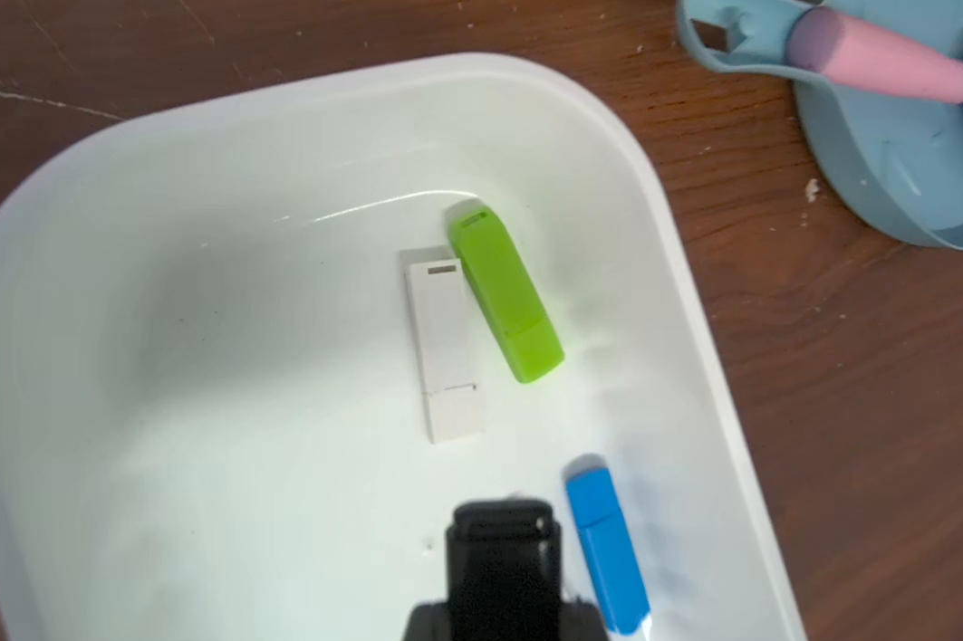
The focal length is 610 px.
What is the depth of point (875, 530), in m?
0.270
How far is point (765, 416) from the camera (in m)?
0.255
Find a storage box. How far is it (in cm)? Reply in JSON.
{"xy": [230, 414], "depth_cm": 18.0}
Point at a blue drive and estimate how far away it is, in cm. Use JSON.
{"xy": [606, 550], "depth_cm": 21.3}
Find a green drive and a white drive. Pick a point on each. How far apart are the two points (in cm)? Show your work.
Green drive: at (503, 294), depth: about 20.7 cm
White drive: at (445, 348), depth: about 20.0 cm
Offset across the image: about 2.5 cm
Depth offset = 20.7 - 20.0 = 0.7 cm
Total distance = sqrt(offset across the image^2 + depth offset^2) = sqrt(2.5^2 + 0.7^2) = 2.6 cm
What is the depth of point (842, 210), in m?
0.284
